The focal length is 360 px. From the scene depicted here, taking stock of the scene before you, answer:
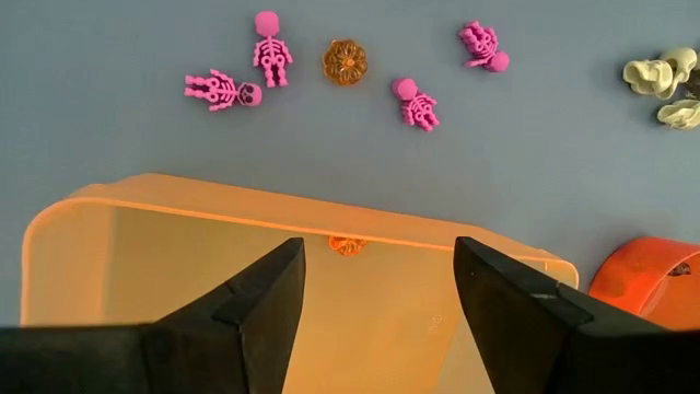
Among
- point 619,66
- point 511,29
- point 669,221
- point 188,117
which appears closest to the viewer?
point 188,117

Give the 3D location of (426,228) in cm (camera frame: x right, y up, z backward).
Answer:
(4.3, -1.8, -19.9)

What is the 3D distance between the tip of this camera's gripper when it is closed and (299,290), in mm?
30

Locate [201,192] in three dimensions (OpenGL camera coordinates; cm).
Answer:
(-6.7, 0.2, -16.2)

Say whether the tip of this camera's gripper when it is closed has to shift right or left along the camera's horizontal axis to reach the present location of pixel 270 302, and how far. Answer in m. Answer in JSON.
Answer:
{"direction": "left", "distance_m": 0.026}

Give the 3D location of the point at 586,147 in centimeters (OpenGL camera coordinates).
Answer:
(17.4, 3.6, -25.8)

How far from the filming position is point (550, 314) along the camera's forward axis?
0.065 meters

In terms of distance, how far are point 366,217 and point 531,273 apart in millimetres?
119

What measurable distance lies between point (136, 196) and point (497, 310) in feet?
0.403

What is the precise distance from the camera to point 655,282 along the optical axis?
258mm

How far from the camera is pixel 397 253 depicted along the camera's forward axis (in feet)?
0.770

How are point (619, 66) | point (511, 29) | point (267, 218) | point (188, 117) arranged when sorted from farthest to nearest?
point (619, 66)
point (511, 29)
point (188, 117)
point (267, 218)

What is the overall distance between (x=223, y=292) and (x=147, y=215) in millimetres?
140

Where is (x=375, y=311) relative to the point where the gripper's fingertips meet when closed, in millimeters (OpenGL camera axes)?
(8, -60, -133)

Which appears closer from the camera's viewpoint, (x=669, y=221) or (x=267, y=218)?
(x=267, y=218)

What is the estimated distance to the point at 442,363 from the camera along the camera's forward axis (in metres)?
0.274

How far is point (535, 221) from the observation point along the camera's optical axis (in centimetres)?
26.4

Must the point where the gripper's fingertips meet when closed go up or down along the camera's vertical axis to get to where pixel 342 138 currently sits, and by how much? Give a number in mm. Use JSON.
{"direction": "up", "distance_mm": 51}

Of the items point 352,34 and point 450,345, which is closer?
point 352,34

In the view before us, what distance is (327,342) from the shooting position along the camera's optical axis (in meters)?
0.237

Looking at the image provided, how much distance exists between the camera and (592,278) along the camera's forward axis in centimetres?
30.1

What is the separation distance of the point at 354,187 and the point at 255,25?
0.331 ft

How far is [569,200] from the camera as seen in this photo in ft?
0.880

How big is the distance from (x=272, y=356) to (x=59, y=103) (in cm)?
16.3

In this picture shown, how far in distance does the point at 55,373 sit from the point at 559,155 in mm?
286

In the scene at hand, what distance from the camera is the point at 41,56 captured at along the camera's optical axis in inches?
6.00

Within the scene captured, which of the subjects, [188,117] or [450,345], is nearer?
[188,117]
